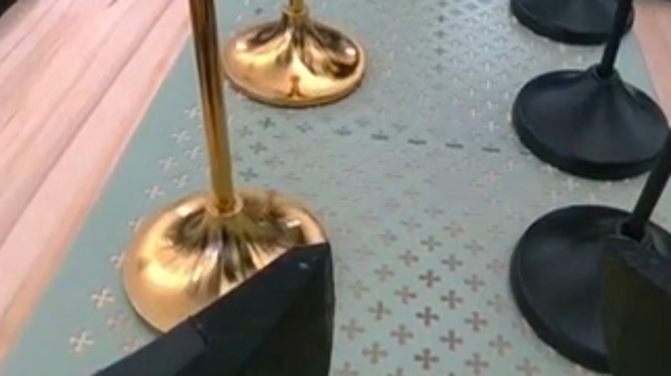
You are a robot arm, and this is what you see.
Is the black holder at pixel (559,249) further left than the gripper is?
no

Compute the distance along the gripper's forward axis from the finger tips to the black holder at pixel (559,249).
116 mm

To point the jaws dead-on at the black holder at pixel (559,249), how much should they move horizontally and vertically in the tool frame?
right 42 mm, then down 58 mm

